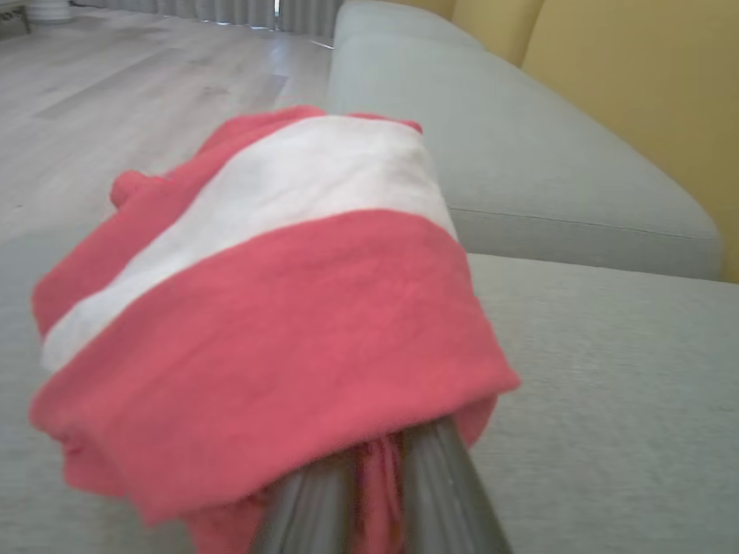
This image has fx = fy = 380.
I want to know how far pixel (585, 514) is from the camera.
Its depth is about 13.7 cm.

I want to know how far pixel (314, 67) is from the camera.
Its depth is about 228.0 cm.

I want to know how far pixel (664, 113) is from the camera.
Its depth is about 66.8 cm.

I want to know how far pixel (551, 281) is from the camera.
Its depth is about 26.8 cm.

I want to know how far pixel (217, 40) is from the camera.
Its depth is about 251.3 cm.

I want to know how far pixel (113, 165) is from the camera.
Its depth is about 106.0 cm.

